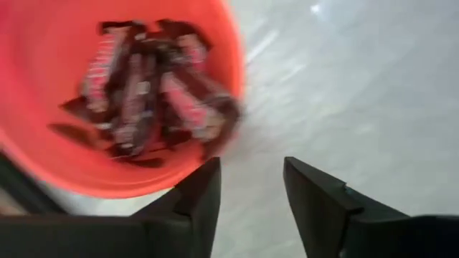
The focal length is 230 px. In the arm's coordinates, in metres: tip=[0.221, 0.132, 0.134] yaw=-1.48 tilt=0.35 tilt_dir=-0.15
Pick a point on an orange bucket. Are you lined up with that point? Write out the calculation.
Orange bucket: pixel (48, 36)
Where the gripper would land: (230, 148)
Offset right in the image: about -0.130 m
Offset up in the image: about 0.084 m
Image right, in the arm's axes = (cos(yaw), sin(yaw)) = (cos(-1.48), sin(-1.48)) = (0.091, -0.996)
Image up, in the arm's axes = (-sin(yaw), cos(yaw)) = (0.996, 0.091)
Move = offset right * image right + offset up * image up = -0.130 * (0.091, -0.996) + 0.084 * (0.996, 0.091) = (0.072, 0.137) m
Goal = tip + move = (0.221, 0.132) + (0.072, 0.137) = (0.293, 0.269) m
Distance to move = sqrt(0.072^2 + 0.137^2) = 0.155 m
Lined up (within 0.02 m)? 0.155 >= 0.02, so no
